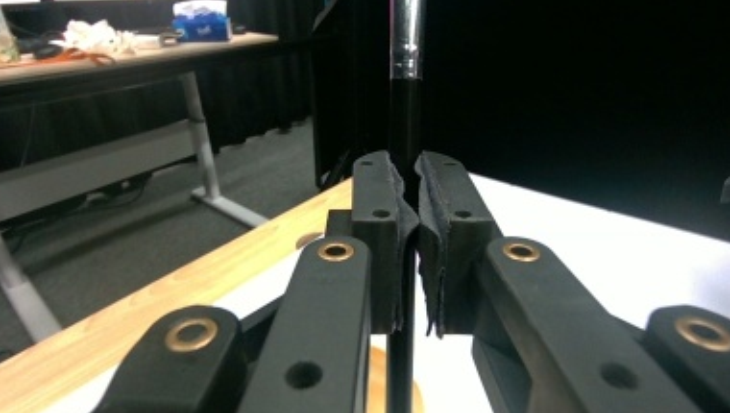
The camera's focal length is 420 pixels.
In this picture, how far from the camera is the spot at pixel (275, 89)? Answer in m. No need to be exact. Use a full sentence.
Measured from the camera, the spot at pixel (275, 89) is 2.6 metres away.
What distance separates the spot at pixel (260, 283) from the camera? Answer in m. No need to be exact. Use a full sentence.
The range from the camera to the spot at pixel (260, 283) is 0.4 metres.
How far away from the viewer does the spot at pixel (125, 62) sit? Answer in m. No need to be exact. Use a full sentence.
The spot at pixel (125, 62) is at a depth of 1.0 metres.
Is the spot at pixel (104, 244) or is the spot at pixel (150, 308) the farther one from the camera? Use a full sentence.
Of the spot at pixel (104, 244) and the spot at pixel (150, 308), the more remote from the camera is the spot at pixel (104, 244).
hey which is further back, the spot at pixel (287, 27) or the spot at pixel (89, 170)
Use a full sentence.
When the spot at pixel (287, 27) and the spot at pixel (89, 170) are compared by camera distance, the farther is the spot at pixel (287, 27).
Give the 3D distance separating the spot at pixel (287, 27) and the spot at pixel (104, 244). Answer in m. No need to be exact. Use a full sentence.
The direct distance between the spot at pixel (287, 27) and the spot at pixel (104, 244) works out to 1.5 metres.
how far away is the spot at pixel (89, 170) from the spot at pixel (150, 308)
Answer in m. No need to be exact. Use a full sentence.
The actual distance between the spot at pixel (150, 308) and the spot at pixel (89, 170) is close to 1.4 metres.
